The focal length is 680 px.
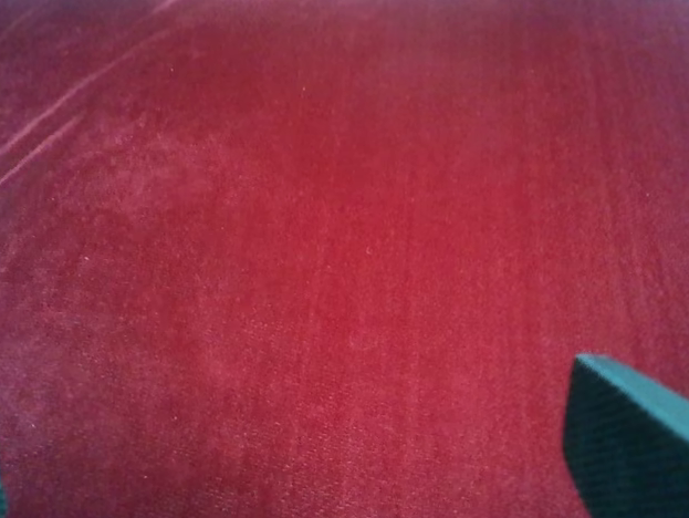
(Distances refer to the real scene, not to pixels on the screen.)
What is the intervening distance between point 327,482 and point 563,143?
302mm

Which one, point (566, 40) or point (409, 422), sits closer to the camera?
point (409, 422)

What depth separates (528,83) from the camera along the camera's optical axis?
0.540 m

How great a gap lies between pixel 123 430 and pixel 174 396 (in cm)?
3.1

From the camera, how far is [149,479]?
352 millimetres

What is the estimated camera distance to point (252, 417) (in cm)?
37.2

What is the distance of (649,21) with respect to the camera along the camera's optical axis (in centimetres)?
59.1

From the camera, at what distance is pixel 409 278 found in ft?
1.408

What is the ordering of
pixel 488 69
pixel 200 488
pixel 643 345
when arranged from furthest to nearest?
pixel 488 69 > pixel 643 345 > pixel 200 488

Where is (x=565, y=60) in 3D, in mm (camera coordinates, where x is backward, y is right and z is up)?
(-558, 180, 161)

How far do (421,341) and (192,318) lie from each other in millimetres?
138

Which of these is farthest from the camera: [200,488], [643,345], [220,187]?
[220,187]

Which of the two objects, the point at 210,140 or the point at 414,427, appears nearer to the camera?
the point at 414,427

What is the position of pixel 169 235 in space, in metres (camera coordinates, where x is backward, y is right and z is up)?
(-0.446, -0.114, 0.015)

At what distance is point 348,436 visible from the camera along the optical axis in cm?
36.6

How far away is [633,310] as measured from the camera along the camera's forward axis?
417mm

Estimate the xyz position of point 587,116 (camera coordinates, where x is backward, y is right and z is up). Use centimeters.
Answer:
(-51.8, 18.4, 10.8)

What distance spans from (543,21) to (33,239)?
44.2 centimetres

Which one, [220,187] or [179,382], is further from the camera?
[220,187]

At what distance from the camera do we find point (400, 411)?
14.79 inches

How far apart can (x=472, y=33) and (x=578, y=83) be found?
10.0 centimetres

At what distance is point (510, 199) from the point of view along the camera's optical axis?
0.469 metres

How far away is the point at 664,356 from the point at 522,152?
0.176 m
